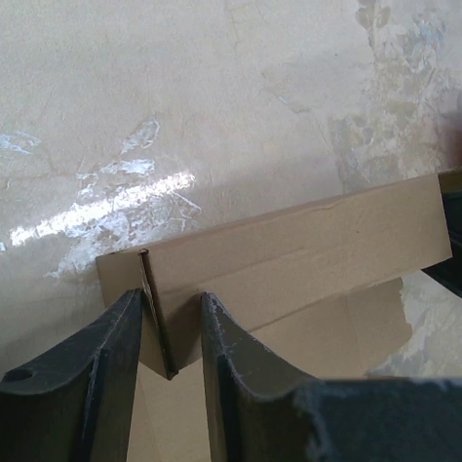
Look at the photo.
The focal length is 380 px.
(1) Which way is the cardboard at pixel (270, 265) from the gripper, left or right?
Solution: right
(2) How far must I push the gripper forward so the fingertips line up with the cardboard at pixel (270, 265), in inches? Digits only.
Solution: 0.8
